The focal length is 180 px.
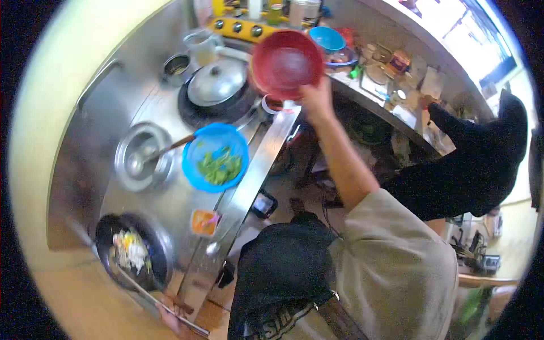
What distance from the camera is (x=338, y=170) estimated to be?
0.382 m

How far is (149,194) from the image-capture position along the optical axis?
1.848ft

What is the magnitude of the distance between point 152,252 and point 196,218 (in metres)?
0.264

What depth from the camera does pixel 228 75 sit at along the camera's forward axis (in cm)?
59.6

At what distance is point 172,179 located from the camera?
0.630 m

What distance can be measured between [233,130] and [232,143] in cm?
5.3

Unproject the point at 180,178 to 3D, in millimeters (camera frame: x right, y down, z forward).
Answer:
(-405, 45, 653)

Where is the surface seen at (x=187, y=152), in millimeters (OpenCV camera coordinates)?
(-307, -53, 542)

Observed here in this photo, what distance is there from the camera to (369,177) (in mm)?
346

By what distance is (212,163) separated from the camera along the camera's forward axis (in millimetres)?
635

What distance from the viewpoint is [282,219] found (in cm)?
124.4

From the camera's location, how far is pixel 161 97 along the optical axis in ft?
2.431

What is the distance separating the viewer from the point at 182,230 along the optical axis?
59.3 centimetres

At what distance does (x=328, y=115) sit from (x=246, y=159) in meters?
0.307

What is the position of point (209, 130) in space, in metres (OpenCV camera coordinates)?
(-0.251, -0.142, 0.609)

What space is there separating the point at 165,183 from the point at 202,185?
0.205 metres
